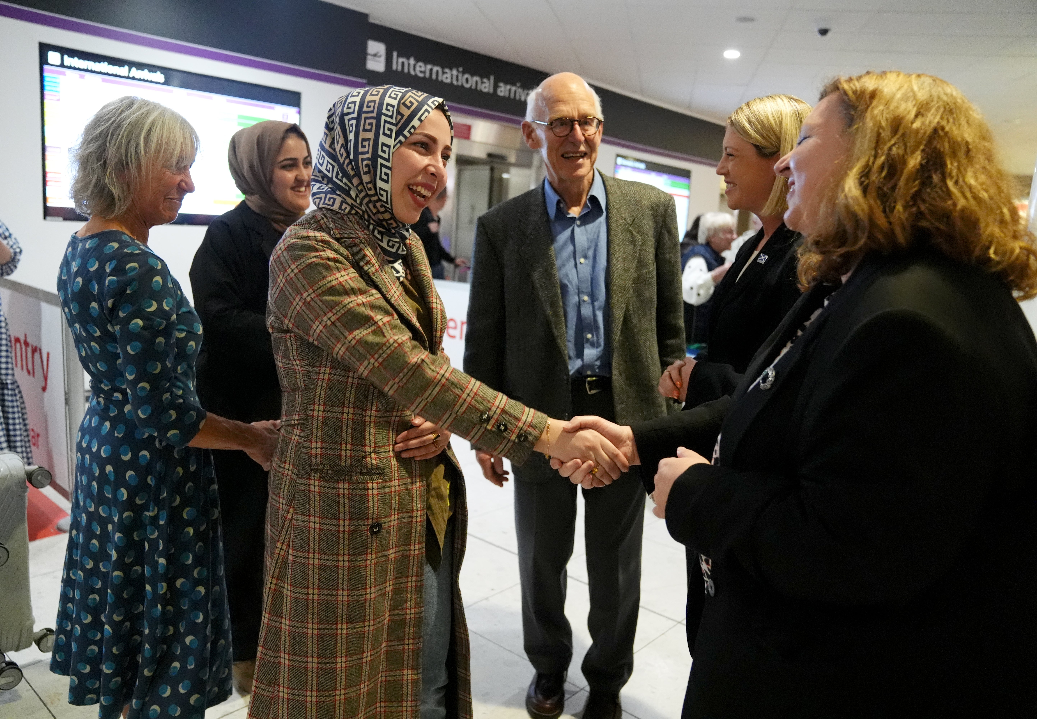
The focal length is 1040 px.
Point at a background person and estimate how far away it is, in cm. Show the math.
Location: (245, 349)
Edges: (236, 685), (257, 125)
Size in pixels = sqrt((257 - 236)^2 + (685 - 125)^2) = 560 px
Physical size ≈ 150.9 cm
Depth = focal length * physical size / size in pixels = 1040 * 150.9 / 560 = 280.2 cm
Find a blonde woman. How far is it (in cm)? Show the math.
Location: (755, 263)
Edges: (711, 400), (780, 94)
Size in pixels = sqrt((780 - 711)^2 + (400 - 94)^2) = 314 px
Physical size ≈ 71.0 cm
Depth = focal length * physical size / size in pixels = 1040 * 71.0 / 314 = 235.2 cm
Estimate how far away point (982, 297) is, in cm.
155.6
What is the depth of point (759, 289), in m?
2.29
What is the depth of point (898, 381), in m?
1.50
